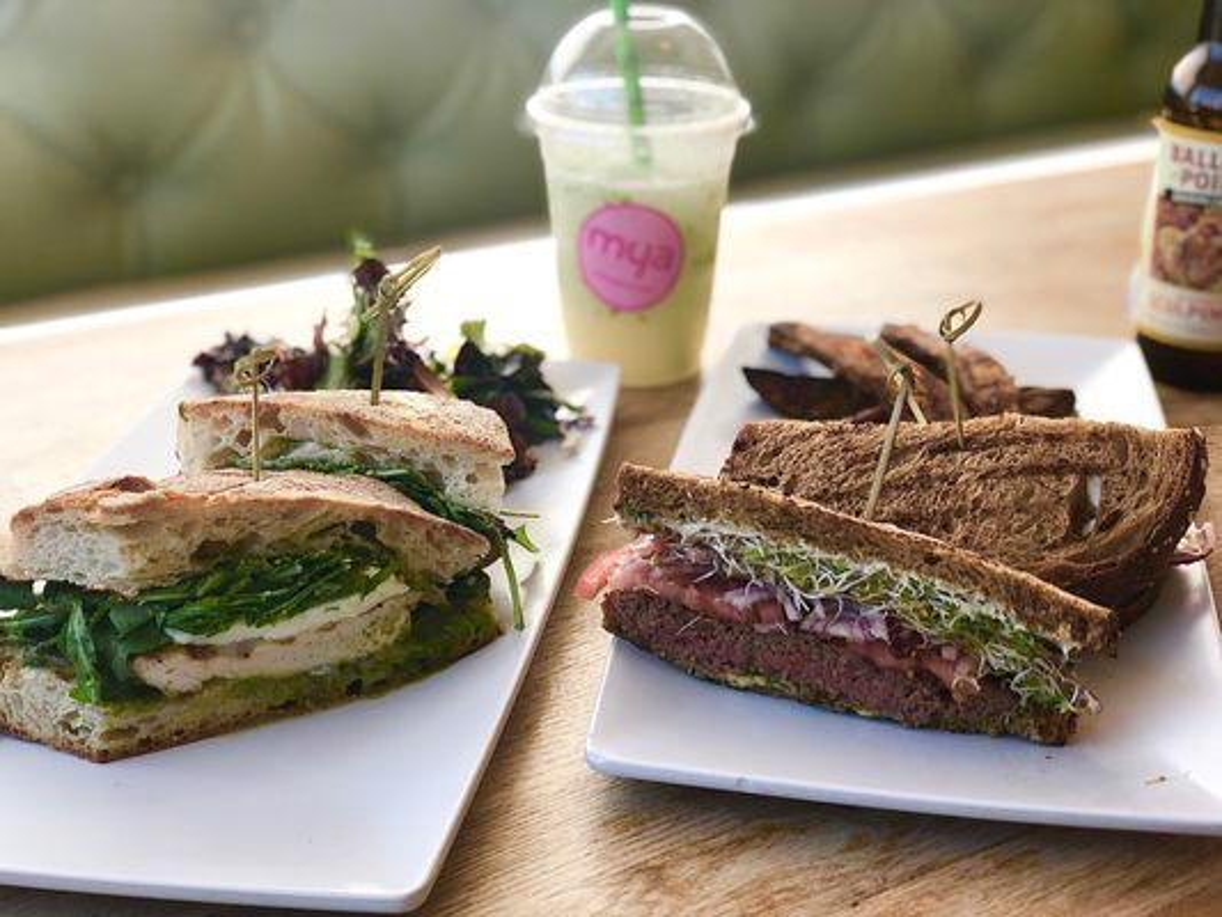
Q1. Could you tell me how long the burger patty seen at <819, 672> is in the real world?
(a) 2 inches
(b) 5 inches
A1. (b) 5 inches

Q2. The sandwich half seen at <840, 613> length?
(a) 3 inches
(b) 9 inches
(c) 5 inches
A2. (c) 5 inches

Q3. How long is the dark rye bread slice seen at <858, 544> in reality?
(a) 5 inches
(b) 24 inches
(c) 11 inches
(d) 53 inches
A3. (a) 5 inches

Q4. Looking at this photo, what's the depth of the white cheese slice seen at <296, 620>?
(a) 159 inches
(b) 43 inches
(c) 23 inches
(d) 83 inches
A4. (c) 23 inches

